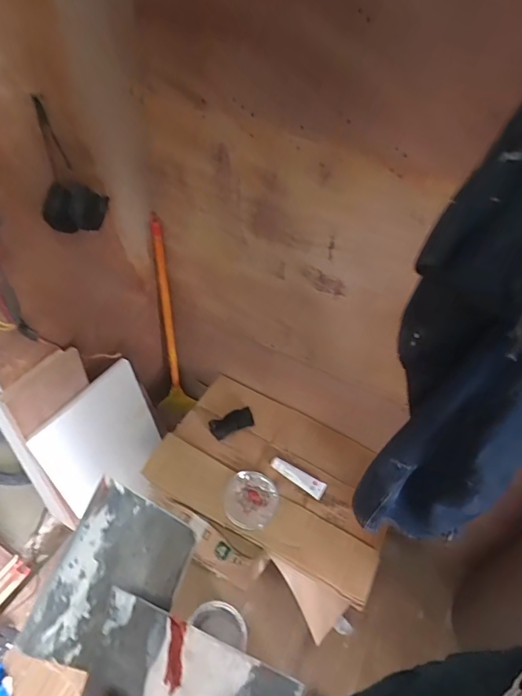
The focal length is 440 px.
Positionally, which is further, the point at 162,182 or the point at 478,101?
the point at 162,182

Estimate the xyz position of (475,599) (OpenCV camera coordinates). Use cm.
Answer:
(71.3, 83.5, 145.6)

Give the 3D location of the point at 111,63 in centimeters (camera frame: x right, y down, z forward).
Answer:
(-31.4, -59.6, 91.7)

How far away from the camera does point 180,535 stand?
35.4 cm

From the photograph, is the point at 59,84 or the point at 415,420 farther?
the point at 59,84

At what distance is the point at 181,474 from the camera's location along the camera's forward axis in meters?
1.243

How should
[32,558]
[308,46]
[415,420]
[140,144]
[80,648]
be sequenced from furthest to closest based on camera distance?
[32,558] → [140,144] → [308,46] → [415,420] → [80,648]

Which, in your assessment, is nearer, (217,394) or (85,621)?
(85,621)

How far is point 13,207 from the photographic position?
81.0cm

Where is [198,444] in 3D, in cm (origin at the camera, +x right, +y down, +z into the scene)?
(-18.4, 28.6, 129.2)

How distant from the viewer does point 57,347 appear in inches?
41.81

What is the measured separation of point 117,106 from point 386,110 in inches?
23.75

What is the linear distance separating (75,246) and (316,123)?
0.601 m

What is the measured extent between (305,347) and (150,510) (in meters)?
0.933

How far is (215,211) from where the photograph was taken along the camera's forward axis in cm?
110.5

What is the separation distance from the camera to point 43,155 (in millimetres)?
811

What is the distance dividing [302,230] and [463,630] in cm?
141.1

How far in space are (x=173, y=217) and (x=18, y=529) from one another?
1.182 metres

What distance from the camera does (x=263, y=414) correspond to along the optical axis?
1.512m

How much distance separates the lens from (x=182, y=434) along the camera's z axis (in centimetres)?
130.0

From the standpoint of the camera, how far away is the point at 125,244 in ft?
3.775

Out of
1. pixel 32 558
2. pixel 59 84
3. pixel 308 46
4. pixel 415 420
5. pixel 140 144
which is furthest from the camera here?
pixel 32 558

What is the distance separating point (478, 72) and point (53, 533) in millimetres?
1701
